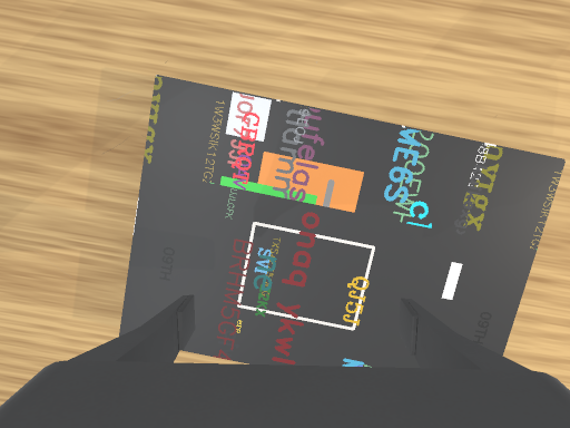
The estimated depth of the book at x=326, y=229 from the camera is 0.217 m.
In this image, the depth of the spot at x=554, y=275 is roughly 0.244 m.
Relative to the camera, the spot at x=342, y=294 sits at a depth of 0.223 m.
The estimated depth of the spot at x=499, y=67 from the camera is 0.225 m.
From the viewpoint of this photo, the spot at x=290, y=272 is 0.221 m away.
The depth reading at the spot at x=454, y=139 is 0.207 m.
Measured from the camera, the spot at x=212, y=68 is 0.229 m away.
